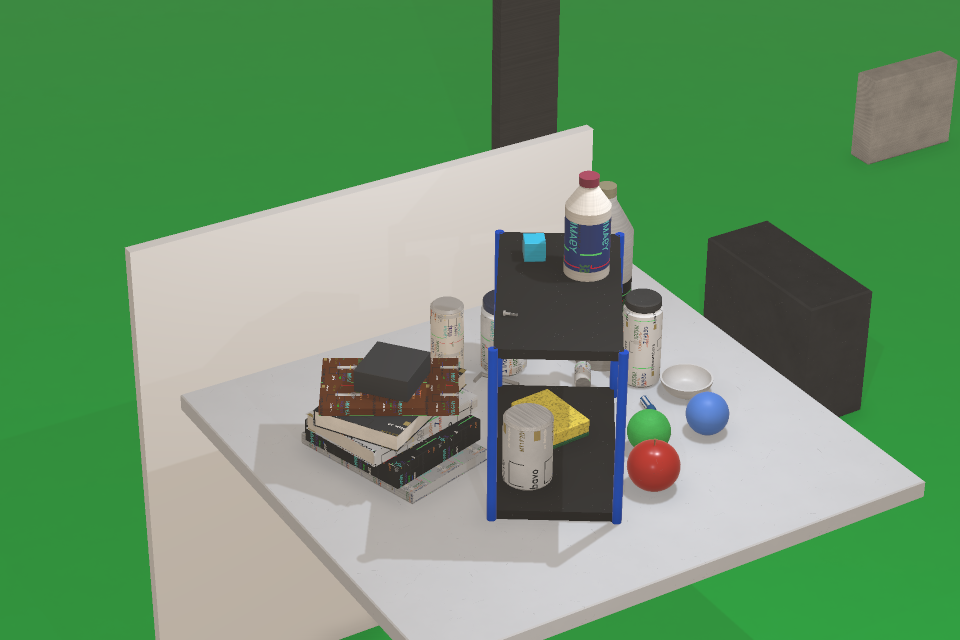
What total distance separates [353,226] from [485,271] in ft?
0.991

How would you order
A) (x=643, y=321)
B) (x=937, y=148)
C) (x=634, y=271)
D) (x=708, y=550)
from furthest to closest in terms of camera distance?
1. (x=937, y=148)
2. (x=634, y=271)
3. (x=643, y=321)
4. (x=708, y=550)

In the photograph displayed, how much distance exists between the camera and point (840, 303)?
4904 millimetres

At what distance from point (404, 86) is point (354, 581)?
10.598ft

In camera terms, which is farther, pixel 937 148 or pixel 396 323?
pixel 937 148

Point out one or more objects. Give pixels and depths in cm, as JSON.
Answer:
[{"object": "box", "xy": [392, 371], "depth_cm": 355.4}, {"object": "can", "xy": [527, 446], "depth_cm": 350.1}]

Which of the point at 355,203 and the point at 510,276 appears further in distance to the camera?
the point at 355,203

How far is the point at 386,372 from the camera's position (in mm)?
3552

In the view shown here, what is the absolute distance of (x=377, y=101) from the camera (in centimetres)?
637.3

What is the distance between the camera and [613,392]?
3.778m

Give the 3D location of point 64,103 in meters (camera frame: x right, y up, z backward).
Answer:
(-1.091, 0.568, -6.351)

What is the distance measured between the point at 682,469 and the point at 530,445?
0.866ft

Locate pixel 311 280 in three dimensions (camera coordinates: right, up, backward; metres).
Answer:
(-0.279, 0.065, -4.009)

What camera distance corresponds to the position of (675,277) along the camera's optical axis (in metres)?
5.572

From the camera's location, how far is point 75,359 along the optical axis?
5.246m

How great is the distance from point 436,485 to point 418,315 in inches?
25.46

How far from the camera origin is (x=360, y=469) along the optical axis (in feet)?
11.802

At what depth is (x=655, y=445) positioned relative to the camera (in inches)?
139.59
